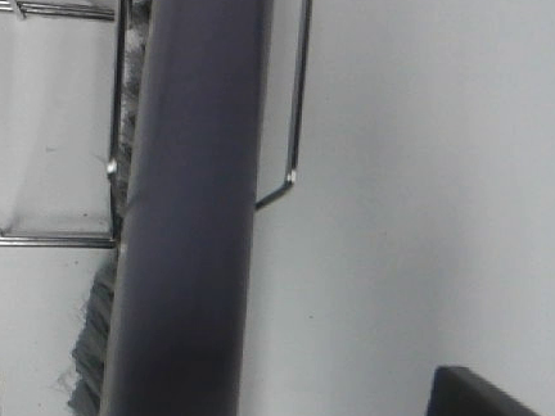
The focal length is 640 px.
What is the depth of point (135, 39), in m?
0.243
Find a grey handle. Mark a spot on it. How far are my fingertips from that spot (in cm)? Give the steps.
Where the fingertips would meet: pixel (213, 413), depth ≈ 12.0 cm
Grey handle: pixel (186, 217), depth ≈ 14.6 cm
Forward = object depth − fingertip depth = 14.6 − 12.0 = 2.6 cm
Right of the fingertips ≈ -0.6 cm
Down from the fingertips ≈ -3.8 cm
Straight-line distance = √(forward² + right² + down²) = √(2.6² + (-0.6)² + (-3.8)²) = 4.6 cm
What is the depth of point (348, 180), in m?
0.256
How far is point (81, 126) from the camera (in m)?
0.241
